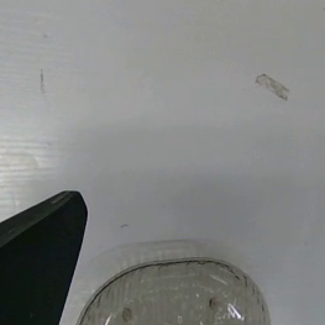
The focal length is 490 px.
### Give the depth of the point at (24,74) relative to the camera. Report lengths in centimeters. Use a full sentence.
The camera is separated from the point at (24,74) by 35 centimetres.

### For this image, determine the depth of the point at (247,142). Report lengths in centimeters. Use a full sentence.
The point at (247,142) appears at a camera distance of 38 centimetres.

### Distance of the point at (281,101) from the lens? Report lengths in centimeters. Use a full sentence.
Seen from the camera, the point at (281,101) lies at a depth of 38 centimetres.

### Depth estimate for the point at (220,114), please. Report lengths in centimeters. Use a full sentence.
Looking through the camera, the point at (220,114) is about 37 centimetres away.

### What distance separates the point at (281,101) from the point at (69,101)? Report lengths in centimeters. Use a full sentence.
Measured point to point, the point at (281,101) and the point at (69,101) are 16 centimetres apart.

### Estimate the distance from the camera to the point at (225,61). Report lengths in centimeters. Use a full sentence.
The point at (225,61) is at a depth of 37 centimetres.

### How far back from the lens is the point at (161,153)? Report lengths in centimeters. Use a full sentence.
The point at (161,153) sits 37 centimetres from the camera.

### Find the distance between the point at (69,101) and the camera. Report lengths in centimeters. Use a full sentence.
The picture puts the point at (69,101) at a depth of 35 centimetres.

